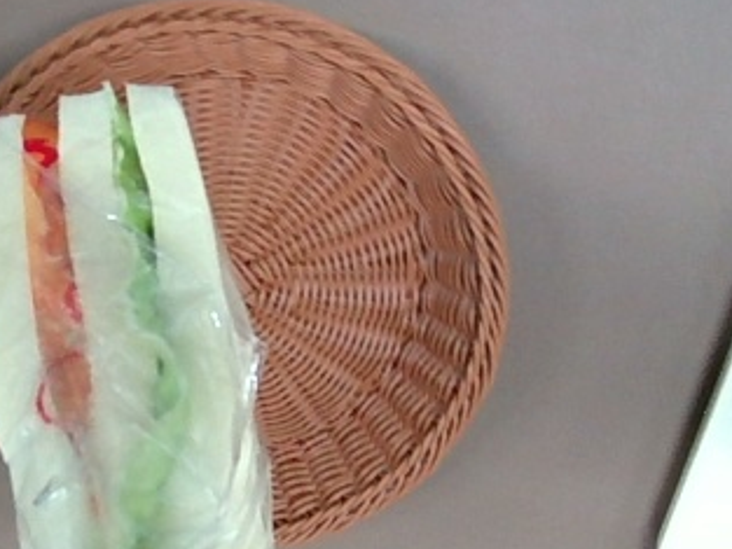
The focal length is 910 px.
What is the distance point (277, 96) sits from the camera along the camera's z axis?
462mm

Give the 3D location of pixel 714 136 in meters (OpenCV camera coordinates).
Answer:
(0.176, -0.071, 0.494)

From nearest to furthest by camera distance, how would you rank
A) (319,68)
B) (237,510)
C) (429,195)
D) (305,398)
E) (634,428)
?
(237,510) < (319,68) < (429,195) < (305,398) < (634,428)

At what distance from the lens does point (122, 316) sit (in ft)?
0.509

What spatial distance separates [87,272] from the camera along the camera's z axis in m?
0.159

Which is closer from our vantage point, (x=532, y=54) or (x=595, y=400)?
(x=532, y=54)

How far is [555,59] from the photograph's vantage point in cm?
47.7

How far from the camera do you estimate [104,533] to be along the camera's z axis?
135mm

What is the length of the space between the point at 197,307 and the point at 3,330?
3.5cm

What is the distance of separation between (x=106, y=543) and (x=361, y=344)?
37.2 cm

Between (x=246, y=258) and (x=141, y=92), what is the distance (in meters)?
0.293

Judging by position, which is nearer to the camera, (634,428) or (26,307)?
(26,307)

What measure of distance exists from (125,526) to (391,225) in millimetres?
360

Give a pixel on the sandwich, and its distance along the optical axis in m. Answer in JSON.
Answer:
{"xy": [113, 377], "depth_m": 0.149}

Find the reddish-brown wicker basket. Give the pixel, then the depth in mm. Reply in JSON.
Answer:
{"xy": [361, 248], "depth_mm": 487}

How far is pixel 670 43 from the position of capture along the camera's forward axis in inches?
18.80

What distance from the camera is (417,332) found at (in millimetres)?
504

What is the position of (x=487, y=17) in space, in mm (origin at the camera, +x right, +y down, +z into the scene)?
(59, -129, 468)

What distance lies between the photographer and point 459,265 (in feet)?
1.541
